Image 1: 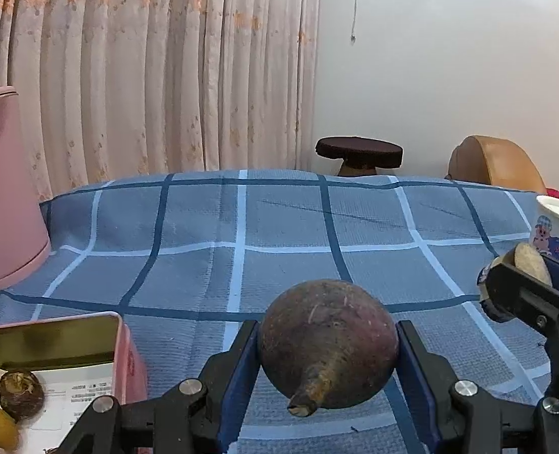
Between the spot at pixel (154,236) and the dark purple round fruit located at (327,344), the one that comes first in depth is the dark purple round fruit located at (327,344).
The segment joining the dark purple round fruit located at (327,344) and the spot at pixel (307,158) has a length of 100.5 inches.
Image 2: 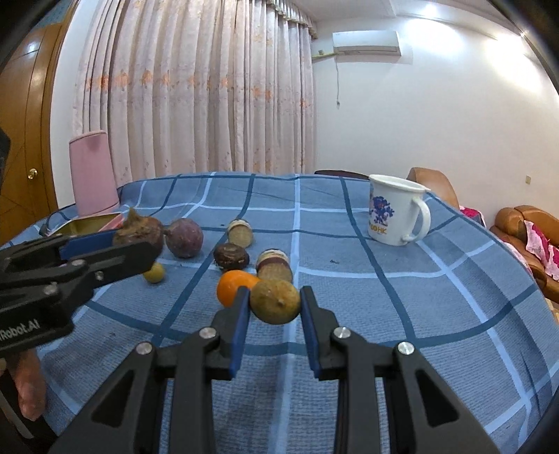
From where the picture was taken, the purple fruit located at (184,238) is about 9.2 inches away.
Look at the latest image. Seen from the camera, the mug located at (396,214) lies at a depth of 10.6 inches.
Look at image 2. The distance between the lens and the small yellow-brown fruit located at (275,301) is 4.1 inches.
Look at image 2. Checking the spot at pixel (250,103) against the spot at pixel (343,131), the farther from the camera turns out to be the spot at pixel (343,131).
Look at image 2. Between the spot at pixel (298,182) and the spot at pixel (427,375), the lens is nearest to the spot at pixel (427,375).
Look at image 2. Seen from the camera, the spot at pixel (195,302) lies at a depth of 7.3 inches.
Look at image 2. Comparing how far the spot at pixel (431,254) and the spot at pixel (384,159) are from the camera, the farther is the spot at pixel (384,159).
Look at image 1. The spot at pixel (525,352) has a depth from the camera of 6.9 inches.
